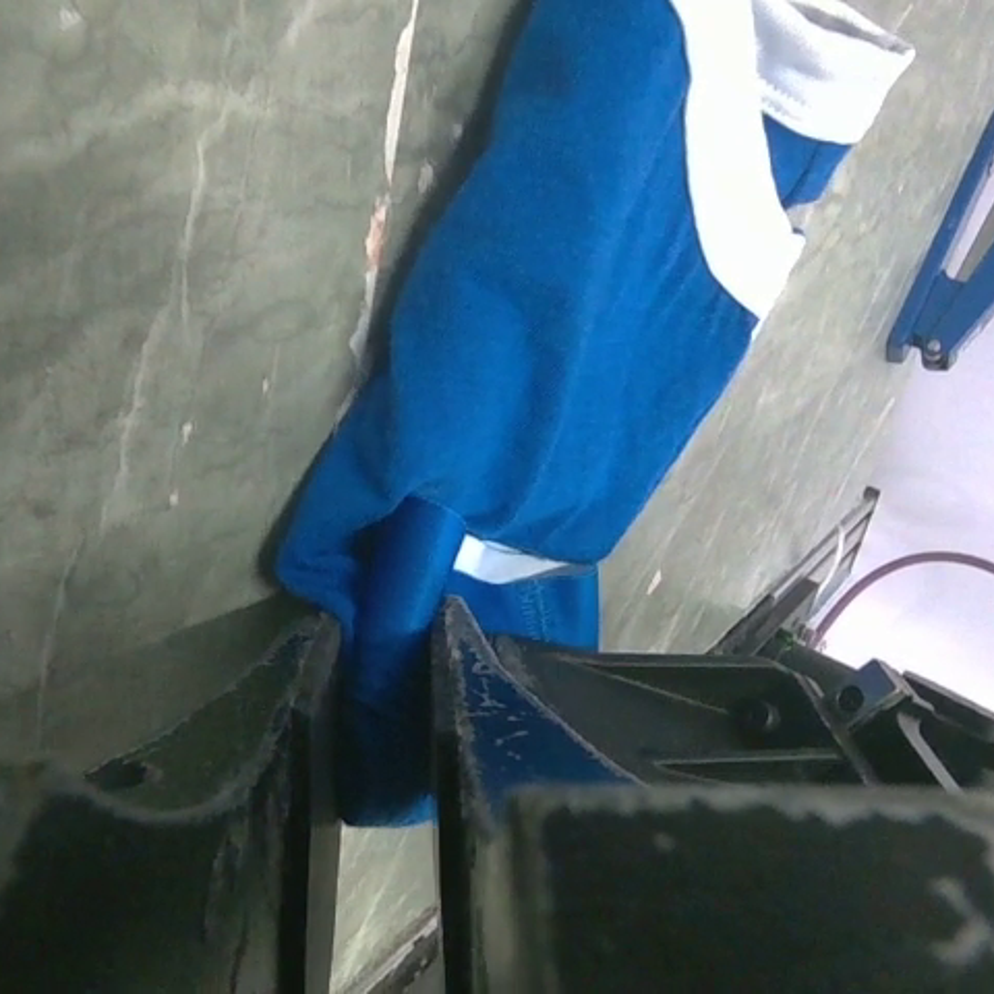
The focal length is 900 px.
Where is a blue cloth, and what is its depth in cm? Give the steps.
Pixel: (570, 330)
Edges: (342, 802), (686, 78)
Size in the image = √((686 - 342)² + (802 - 78)²) = 802 px
True size ≈ 12.0 cm
Distance from the camera = focal length × true size / size in the image = 900 × 12.0 / 802 = 13.5 cm
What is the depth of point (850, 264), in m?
0.356
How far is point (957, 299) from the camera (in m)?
0.485
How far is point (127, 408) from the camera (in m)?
0.105
